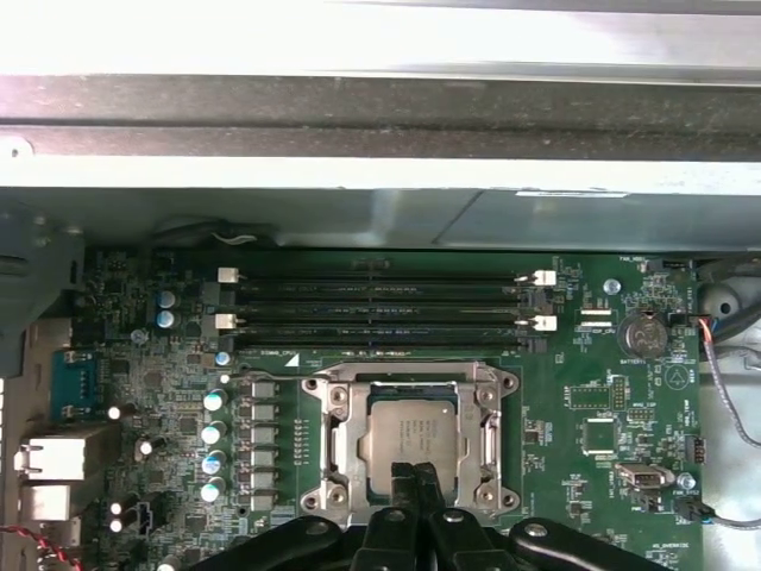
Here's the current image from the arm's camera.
> Would a 2 in slot accommodate the round silver coin battery located at (642, 334) widthwise?
yes
> Any idea how far the thin silvery metal cpu cover located at (335, 444) is from the green motherboard located at (595, 406)?
approximately 5.0 in
> From where this photo was taken, how far away is the thin silvery metal cpu cover located at (335, 444)?
approximately 8.6 in
